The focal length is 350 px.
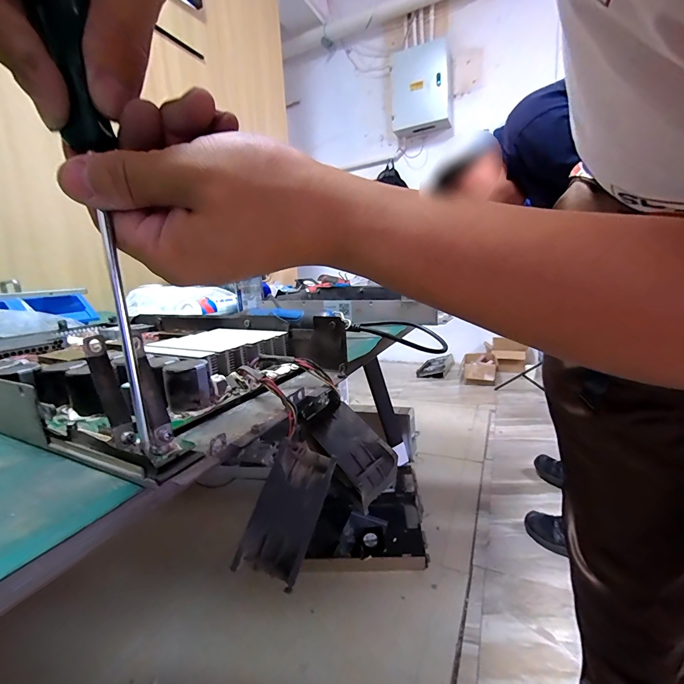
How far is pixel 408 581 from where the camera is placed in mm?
940

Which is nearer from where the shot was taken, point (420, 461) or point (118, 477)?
point (118, 477)

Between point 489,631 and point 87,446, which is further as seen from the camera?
point 489,631

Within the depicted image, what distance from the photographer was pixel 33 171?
1124 mm

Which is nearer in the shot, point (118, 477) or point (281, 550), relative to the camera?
point (118, 477)

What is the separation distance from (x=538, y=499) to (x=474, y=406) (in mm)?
857

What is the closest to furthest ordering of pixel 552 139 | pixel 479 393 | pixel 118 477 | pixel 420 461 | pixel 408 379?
pixel 118 477
pixel 552 139
pixel 420 461
pixel 479 393
pixel 408 379

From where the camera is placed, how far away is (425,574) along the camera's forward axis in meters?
0.956

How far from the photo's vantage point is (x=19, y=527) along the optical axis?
0.482 feet

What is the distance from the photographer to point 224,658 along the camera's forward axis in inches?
30.84

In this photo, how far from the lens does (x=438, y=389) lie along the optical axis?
244.3 centimetres

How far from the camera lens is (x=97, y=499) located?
0.161 metres

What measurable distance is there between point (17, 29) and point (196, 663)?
3.480 feet

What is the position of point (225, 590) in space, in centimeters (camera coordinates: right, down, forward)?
(-29.8, 63.7, 89.8)

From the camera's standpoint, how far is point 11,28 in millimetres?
128

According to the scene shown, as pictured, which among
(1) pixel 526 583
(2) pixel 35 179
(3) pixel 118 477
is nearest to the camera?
(3) pixel 118 477

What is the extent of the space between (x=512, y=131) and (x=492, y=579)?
3.661ft

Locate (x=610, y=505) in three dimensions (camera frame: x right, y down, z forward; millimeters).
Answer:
(346, 210, 453)

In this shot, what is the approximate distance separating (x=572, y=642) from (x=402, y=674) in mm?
379

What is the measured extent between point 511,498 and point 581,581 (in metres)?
0.813

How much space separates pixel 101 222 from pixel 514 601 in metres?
1.137

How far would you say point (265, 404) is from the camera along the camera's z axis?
0.269m

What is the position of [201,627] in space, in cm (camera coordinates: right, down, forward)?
(-33.4, 67.6, 83.3)
